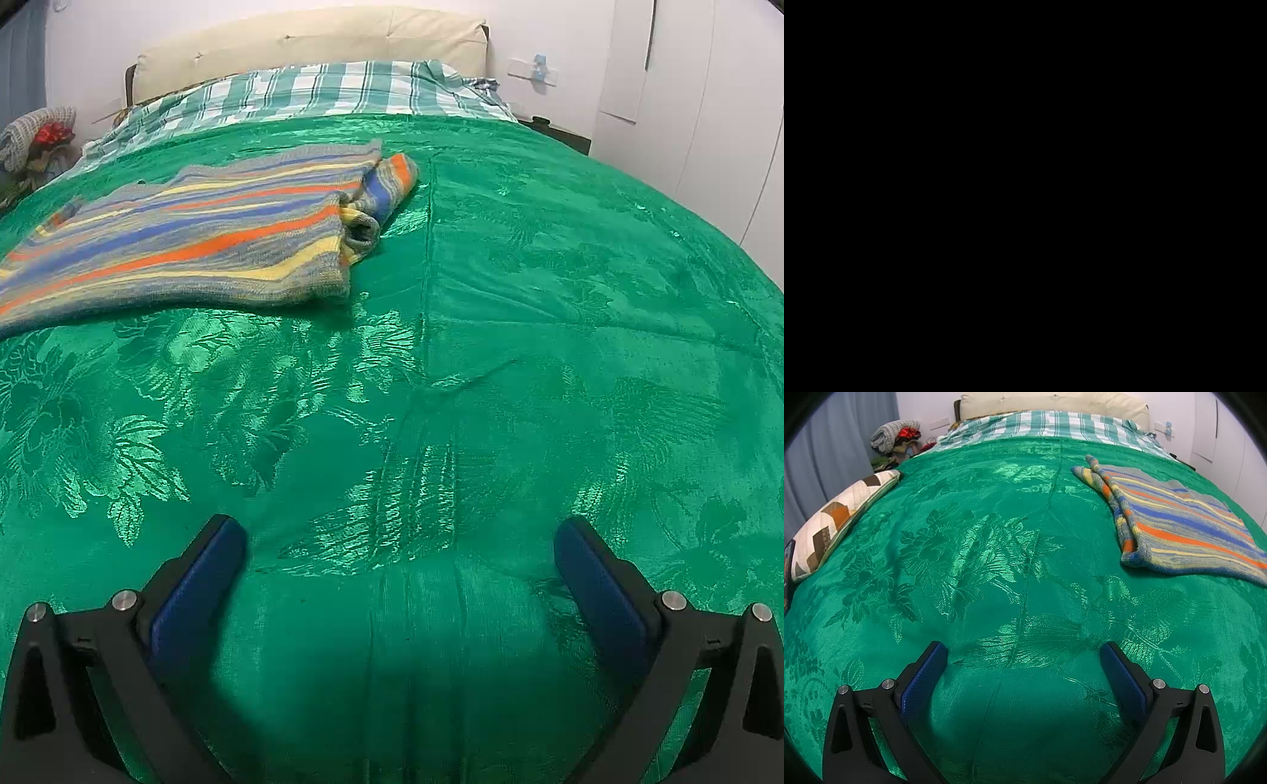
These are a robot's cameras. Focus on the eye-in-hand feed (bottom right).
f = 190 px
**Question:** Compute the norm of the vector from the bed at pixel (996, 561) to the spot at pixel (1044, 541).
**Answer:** The distance from the bed at pixel (996, 561) to the spot at pixel (1044, 541) is 38 mm.

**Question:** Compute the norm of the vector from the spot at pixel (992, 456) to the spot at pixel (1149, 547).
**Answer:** The distance from the spot at pixel (992, 456) to the spot at pixel (1149, 547) is 377 mm.

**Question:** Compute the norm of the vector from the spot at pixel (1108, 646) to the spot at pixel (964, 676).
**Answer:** The distance from the spot at pixel (1108, 646) to the spot at pixel (964, 676) is 74 mm.

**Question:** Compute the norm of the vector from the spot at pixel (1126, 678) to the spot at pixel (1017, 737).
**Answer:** The distance from the spot at pixel (1126, 678) to the spot at pixel (1017, 737) is 55 mm.

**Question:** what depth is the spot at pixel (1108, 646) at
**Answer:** The range from the camera to the spot at pixel (1108, 646) is 82 mm.

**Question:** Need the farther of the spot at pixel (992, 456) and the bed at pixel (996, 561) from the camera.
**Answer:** For the spot at pixel (992, 456) versus the bed at pixel (996, 561), the deeper object is the spot at pixel (992, 456).

